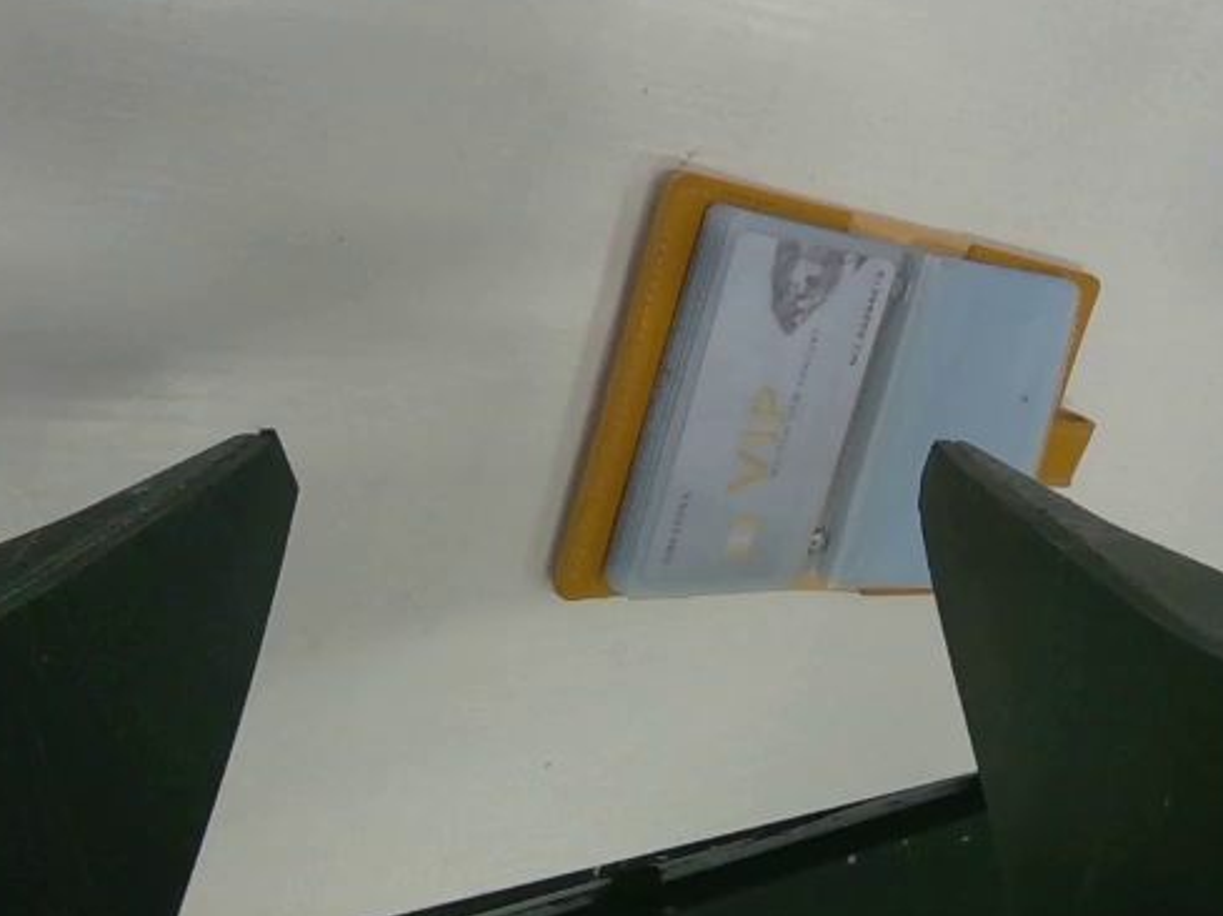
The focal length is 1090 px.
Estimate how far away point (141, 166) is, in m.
0.19
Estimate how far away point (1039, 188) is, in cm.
30.6
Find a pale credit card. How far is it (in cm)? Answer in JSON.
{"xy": [801, 299], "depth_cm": 25.5}
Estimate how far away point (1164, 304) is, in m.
0.35
